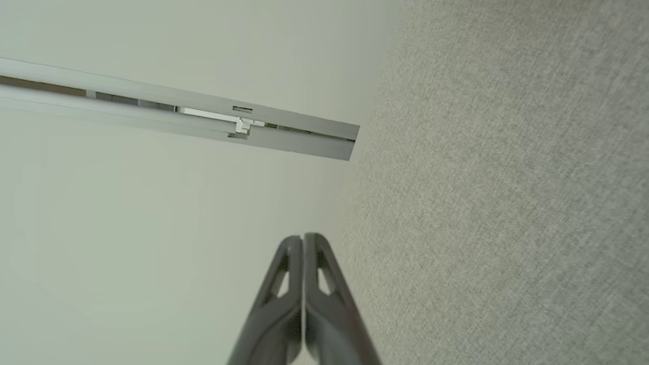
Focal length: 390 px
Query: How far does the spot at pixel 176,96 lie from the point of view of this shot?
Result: Approximately 67.6cm.
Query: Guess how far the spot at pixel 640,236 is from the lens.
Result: Close to 13.6cm.
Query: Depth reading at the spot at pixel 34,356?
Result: 91.3cm.
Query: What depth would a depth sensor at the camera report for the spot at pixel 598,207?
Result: Estimated at 15.1cm.
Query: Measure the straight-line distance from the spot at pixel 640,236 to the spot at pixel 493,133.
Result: About 8.9cm.
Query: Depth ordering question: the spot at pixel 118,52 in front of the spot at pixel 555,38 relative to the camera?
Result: Nope.
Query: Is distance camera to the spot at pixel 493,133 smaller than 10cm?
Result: Nope.
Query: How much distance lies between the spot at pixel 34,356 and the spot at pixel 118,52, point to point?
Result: Just about 84.9cm.
